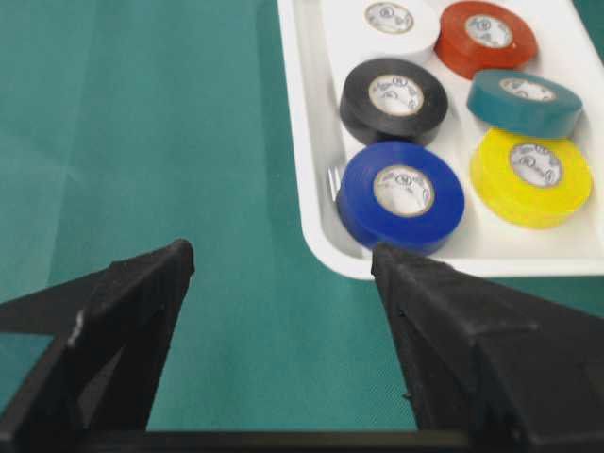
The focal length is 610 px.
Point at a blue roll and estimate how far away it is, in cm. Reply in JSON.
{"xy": [399, 195], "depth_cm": 38.6}
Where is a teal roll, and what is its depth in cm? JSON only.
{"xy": [525, 104], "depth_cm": 38.8}
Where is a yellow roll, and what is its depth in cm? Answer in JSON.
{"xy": [533, 181], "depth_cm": 41.2}
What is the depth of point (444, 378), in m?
0.122
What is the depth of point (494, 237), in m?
0.381
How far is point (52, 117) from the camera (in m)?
0.388
